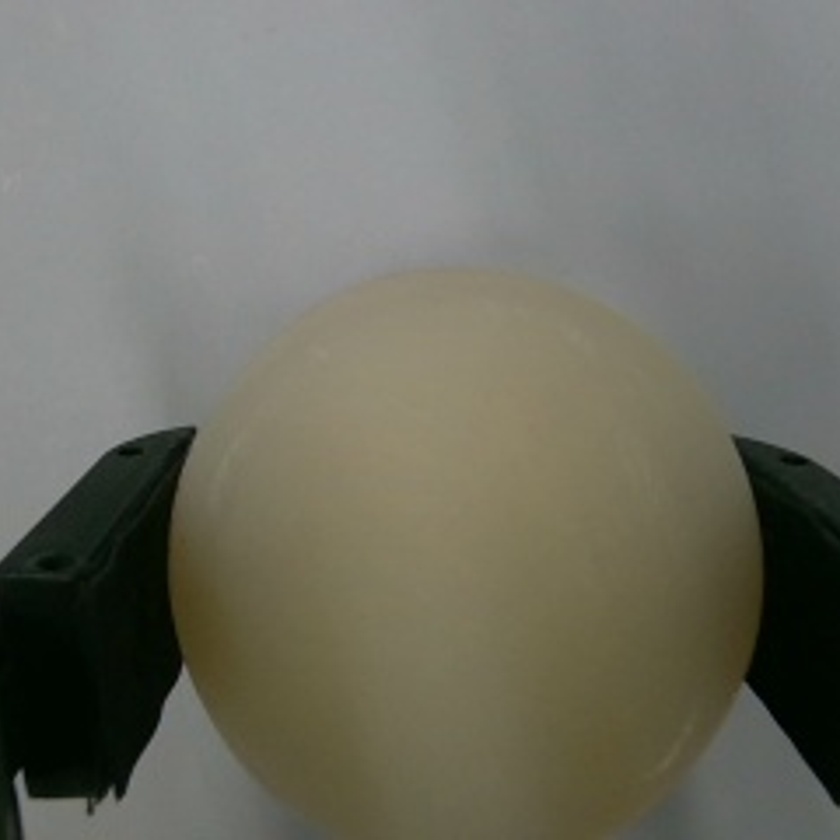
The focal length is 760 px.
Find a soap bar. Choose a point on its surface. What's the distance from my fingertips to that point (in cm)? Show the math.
Where the fingertips would meet: at (433, 463), depth ~ 11.2 cm
Soap bar: at (463, 551), depth ~ 6.9 cm
Forward = object depth - fingertip depth = 6.9 - 11.2 = -4.3 cm
Right of the fingertips ~ -0.1 cm
Down from the fingertips ~ 0.5 cm
Distance = sqrt(forward**2 + right**2 + down**2) = sqrt((-4.3)**2 + (-0.1)**2 + 0.5**2) = 4.3 cm
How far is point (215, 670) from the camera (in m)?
0.077
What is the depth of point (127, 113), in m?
0.111
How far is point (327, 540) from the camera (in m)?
0.071
